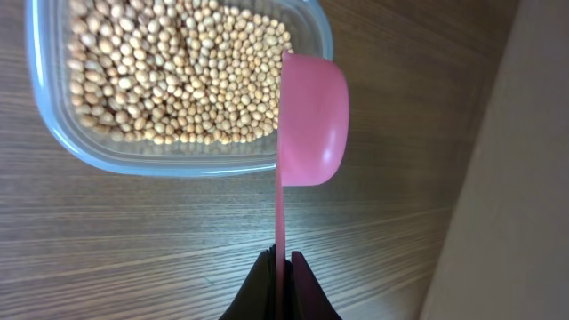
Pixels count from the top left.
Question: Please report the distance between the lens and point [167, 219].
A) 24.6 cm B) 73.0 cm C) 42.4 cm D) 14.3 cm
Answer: A

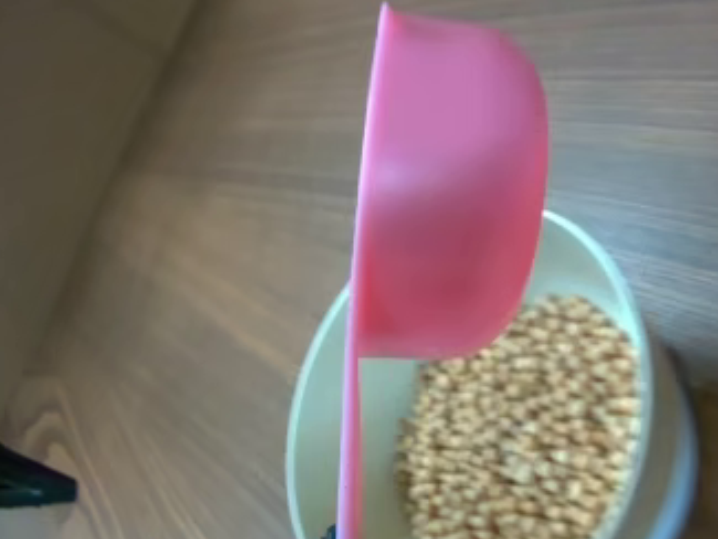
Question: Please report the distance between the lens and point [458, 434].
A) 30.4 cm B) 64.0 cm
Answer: A

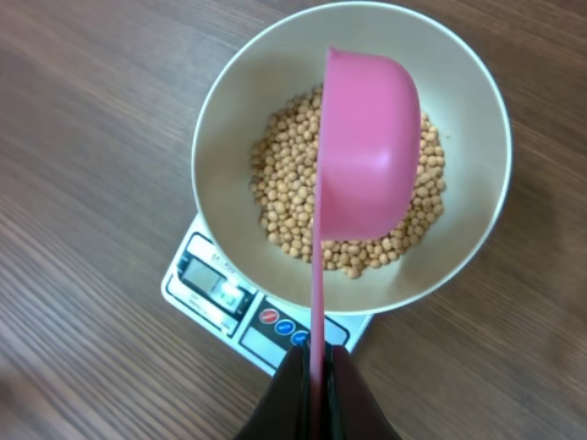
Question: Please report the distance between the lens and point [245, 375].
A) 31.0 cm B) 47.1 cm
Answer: A

